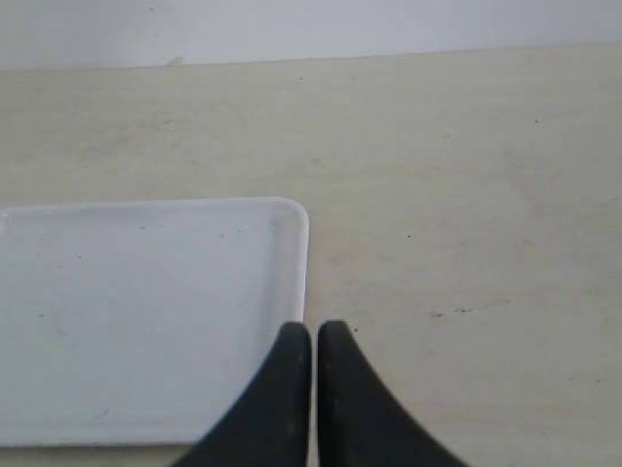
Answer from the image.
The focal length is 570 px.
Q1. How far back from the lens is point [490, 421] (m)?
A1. 0.284

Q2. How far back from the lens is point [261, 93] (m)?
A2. 0.589

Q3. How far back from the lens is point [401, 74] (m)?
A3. 0.595

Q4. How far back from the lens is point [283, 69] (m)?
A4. 0.631

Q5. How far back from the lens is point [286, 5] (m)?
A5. 0.599

